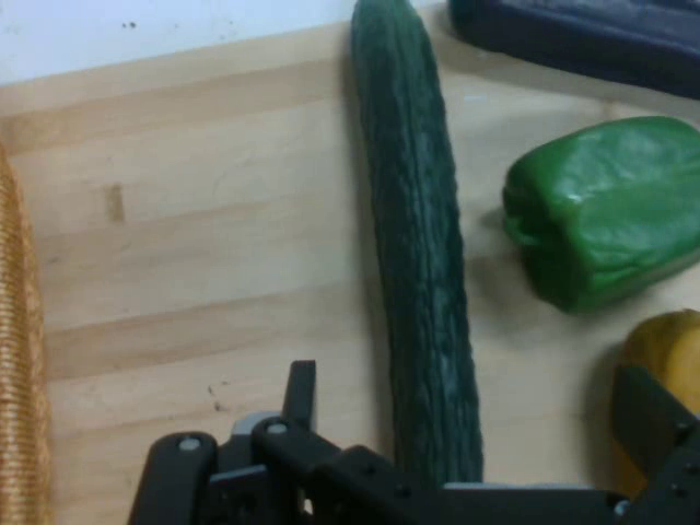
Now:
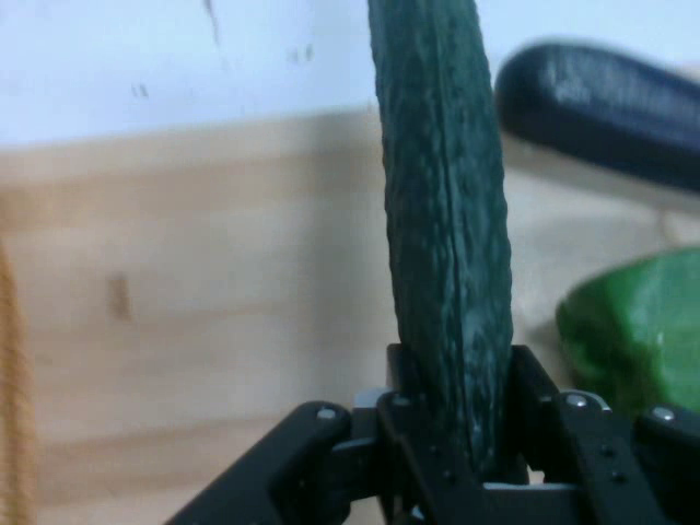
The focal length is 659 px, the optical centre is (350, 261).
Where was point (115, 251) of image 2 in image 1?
[110, 164]
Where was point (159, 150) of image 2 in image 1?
[145, 74]
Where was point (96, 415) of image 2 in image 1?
[99, 305]
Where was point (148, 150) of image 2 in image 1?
[136, 74]
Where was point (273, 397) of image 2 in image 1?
[252, 285]
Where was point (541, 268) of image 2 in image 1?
[494, 161]
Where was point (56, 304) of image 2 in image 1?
[61, 213]
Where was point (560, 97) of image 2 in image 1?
[503, 2]
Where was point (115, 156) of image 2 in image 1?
[107, 82]
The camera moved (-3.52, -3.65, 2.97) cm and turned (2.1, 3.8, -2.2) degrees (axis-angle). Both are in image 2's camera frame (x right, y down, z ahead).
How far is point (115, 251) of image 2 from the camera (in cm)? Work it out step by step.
In image 1: (110, 164)
Lens distortion: small
Corrected for the turn = (110, 164) rotated by (-2.1, -3.8, 2.2) degrees = (64, 176)
Parallax in y = 176 − 251 = -75 px
Pixels from centre = 176 − 261 = -85 px
Depth = (focal length × move down − pixels from centre × move ahead) ÷ parallax = (659 × (-3.65) − (-85) × 2.97) ÷ (-75) = (-2405.35 − (-252.45)) ÷ (-75) = -2152.9 ÷ (-75) = 28.7 cm
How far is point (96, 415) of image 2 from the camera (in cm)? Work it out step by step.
In image 1: (99, 305)
Lens distortion: small
Corrected for the turn = (99, 305) rotated by (-2.1, -3.8, 2.2) degrees = (45, 320)
Parallax in y = 320 − 415 = -95 px
Pixels from centre = 320 − 261 = 59 px
Depth = (focal length × move down − pixels from centre × move ahead) ÷ parallax = (659 × (-3.65) − 59 × 2.97) ÷ (-95) = (-2405.35 − 175.23) ÷ (-95) = -2580.58 ÷ (-95) = 27.2 cm
